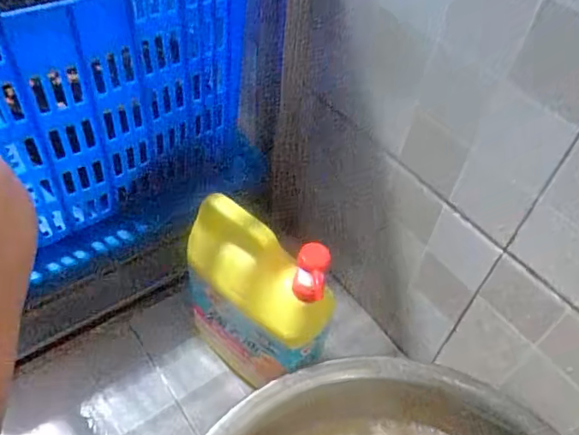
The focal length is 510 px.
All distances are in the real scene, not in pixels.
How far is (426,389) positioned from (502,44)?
36.2 cm

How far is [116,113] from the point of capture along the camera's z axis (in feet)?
1.628

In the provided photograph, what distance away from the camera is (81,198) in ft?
1.796

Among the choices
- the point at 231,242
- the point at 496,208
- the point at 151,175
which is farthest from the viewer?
the point at 151,175

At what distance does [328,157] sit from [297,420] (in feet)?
1.072

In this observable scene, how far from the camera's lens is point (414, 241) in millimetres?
602

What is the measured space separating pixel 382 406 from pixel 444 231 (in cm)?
20.8

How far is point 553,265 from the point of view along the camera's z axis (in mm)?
455

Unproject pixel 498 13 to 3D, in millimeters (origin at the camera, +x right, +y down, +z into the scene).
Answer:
(161, -157, 397)

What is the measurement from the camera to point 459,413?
0.575 meters

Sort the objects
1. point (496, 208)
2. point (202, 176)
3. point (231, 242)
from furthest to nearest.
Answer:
1. point (202, 176)
2. point (231, 242)
3. point (496, 208)

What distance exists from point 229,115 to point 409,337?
1.198 feet

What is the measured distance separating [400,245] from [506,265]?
0.143 meters

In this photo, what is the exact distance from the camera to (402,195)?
0.583m

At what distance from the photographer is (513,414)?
1.797ft

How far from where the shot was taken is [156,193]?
61.1 centimetres

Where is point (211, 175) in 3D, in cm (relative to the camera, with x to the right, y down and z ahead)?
(-10.0, -5.5, 66.2)

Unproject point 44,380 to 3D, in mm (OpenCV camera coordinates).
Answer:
(-318, 211, 666)

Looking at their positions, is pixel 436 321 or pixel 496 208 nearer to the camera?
pixel 496 208

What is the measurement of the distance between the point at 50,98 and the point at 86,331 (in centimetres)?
36.9

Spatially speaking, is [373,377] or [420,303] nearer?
[373,377]

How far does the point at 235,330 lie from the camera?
0.594 m

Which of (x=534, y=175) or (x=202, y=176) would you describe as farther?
(x=202, y=176)
